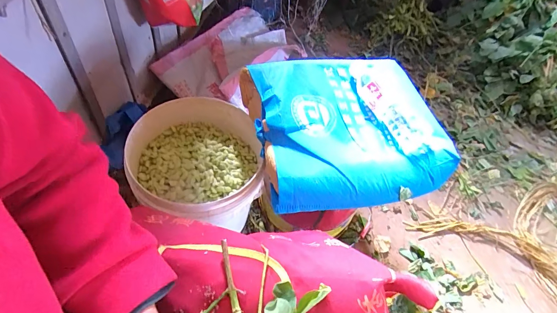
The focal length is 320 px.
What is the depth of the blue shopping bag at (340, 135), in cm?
63.3
